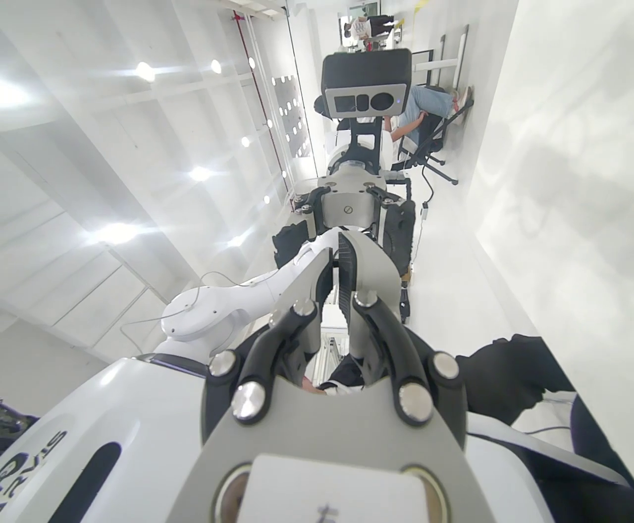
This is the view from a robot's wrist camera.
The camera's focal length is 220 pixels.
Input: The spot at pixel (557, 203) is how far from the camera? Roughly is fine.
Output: 23 centimeters
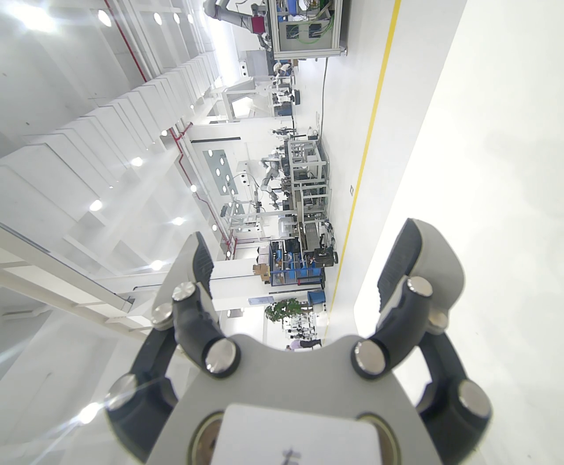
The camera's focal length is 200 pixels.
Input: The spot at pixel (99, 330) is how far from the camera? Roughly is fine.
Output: 421 centimeters
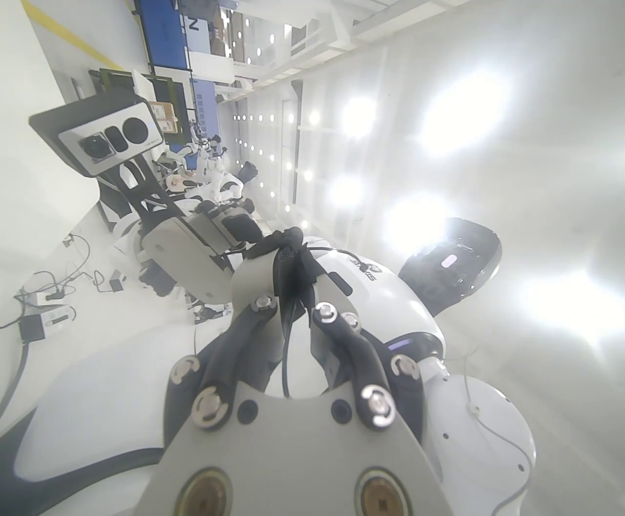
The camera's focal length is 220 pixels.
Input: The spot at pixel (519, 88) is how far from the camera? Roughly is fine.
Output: 258 centimeters
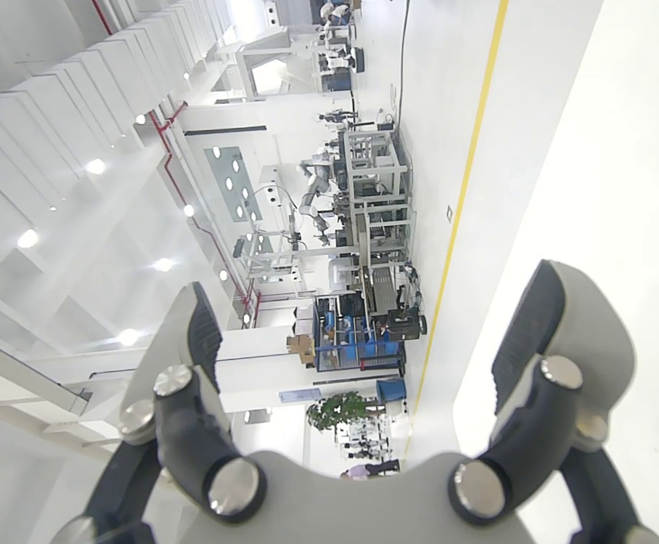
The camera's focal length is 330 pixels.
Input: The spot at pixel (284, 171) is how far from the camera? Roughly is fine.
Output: 657 centimeters
